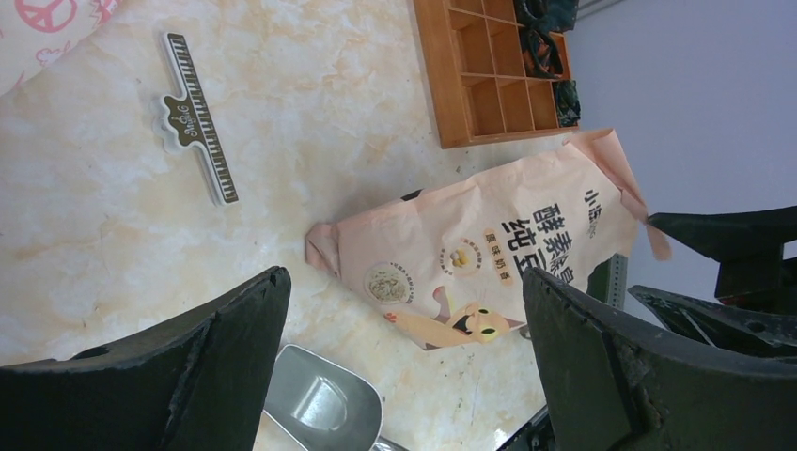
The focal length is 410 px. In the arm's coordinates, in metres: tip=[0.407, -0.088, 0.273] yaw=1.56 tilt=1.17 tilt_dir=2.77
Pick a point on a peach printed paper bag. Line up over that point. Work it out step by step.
Peach printed paper bag: at (432, 254)
Going straight down, the gripper lands at: (212, 288)
Error right in the image: about 0.147 m
Error up in the image: about 0.030 m
Image right, in the arm's axes = (cos(yaw), sin(yaw)) = (cos(1.56), sin(1.56)) = (0.011, 1.000)
Image up, in the arm's axes = (-sin(yaw), cos(yaw)) = (-1.000, 0.011)
Move = error right * image right + error up * image up = 0.147 * (0.011, 1.000) + 0.030 * (-1.000, 0.011) = (-0.028, 0.147) m
Goal = tip + move = (0.407, -0.088) + (-0.028, 0.147) = (0.379, 0.059) m
Length of the move = sqrt((-0.028)^2 + 0.147^2) = 0.150 m
Lined up already (within 0.02 m)? 0.150 >= 0.02, so no
